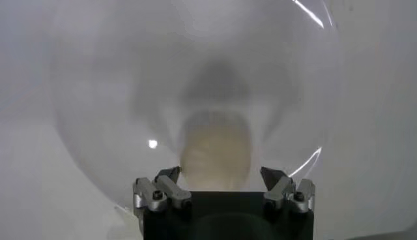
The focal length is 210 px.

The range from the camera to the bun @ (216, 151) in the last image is 10.0 inches.
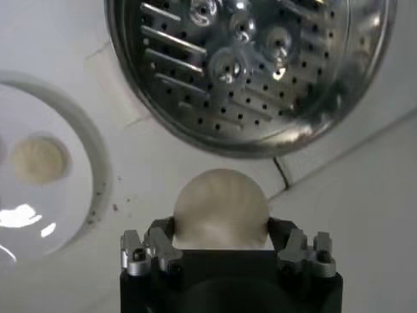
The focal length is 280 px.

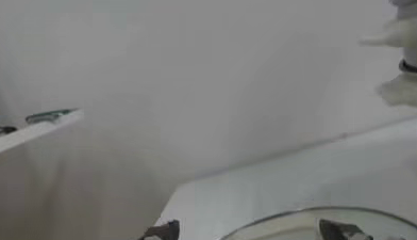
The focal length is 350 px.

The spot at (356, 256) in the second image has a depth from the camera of 25.1 inches.
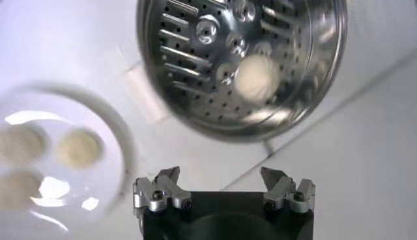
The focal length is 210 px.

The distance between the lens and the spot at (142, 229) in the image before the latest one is 31.3 inches.
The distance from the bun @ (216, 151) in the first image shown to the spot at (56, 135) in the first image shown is 7.2 inches.
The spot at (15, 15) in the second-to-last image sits 29.0 inches from the camera.
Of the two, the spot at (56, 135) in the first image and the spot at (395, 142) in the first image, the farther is the spot at (395, 142) in the first image.
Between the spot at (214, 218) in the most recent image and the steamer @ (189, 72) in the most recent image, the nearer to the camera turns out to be the spot at (214, 218) in the most recent image.
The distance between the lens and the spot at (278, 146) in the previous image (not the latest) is 27.3 inches.
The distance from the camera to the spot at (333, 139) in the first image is 11.0 inches.
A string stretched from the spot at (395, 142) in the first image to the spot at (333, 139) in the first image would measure 3.7 inches.
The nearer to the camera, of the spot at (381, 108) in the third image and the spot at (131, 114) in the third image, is the spot at (381, 108) in the third image.
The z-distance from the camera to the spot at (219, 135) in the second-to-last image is 28.0 inches.
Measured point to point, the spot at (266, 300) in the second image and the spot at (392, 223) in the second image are 25.2 inches apart.
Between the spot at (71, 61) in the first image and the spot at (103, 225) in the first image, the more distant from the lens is the spot at (103, 225) in the first image.
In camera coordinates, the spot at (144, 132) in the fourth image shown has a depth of 19.4 inches.
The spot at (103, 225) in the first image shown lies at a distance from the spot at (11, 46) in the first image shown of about 8.7 inches.
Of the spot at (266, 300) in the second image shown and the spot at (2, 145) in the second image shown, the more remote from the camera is the spot at (2, 145) in the second image shown.
